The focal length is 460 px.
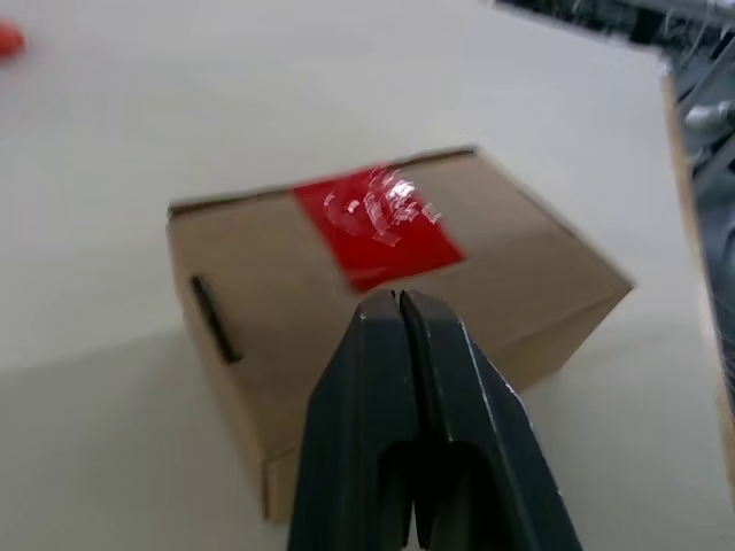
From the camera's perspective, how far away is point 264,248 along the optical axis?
133mm

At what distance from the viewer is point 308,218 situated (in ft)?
0.476

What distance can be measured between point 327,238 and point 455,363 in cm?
8.2

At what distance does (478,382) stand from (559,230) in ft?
0.387

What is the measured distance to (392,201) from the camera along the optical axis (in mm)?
160

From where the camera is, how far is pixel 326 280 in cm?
12.7

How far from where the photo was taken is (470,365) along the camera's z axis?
2.60 inches

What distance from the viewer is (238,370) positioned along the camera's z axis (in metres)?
0.101

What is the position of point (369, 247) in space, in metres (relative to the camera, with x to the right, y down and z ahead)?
(0.001, -0.009, 0.139)

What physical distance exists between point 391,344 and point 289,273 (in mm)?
65

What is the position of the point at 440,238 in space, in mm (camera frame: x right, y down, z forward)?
(24, -13, 150)

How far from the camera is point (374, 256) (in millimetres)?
136

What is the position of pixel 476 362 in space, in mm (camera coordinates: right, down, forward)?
(16, 13, 67)

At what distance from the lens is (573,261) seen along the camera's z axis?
0.503 ft

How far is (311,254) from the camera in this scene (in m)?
0.134
